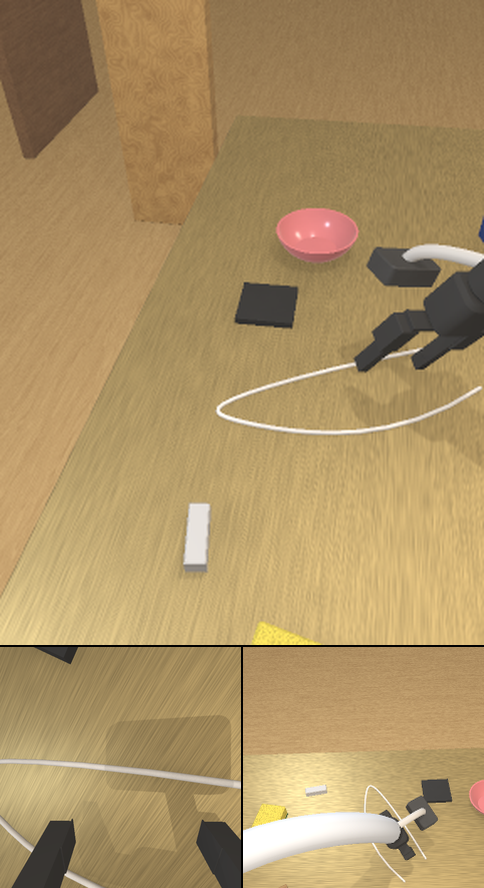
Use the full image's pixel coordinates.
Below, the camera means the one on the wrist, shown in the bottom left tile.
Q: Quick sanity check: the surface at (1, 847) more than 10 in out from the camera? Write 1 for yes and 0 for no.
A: 0
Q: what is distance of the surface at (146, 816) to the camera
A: About 11.3 cm from the camera.
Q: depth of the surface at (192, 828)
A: 10.3 cm, roughly.
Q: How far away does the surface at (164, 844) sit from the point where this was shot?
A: I'd estimate 10.9 cm.
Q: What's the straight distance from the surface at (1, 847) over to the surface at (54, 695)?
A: Straight line: 15.5 cm.
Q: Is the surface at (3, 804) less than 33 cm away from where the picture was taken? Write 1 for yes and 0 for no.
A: 1
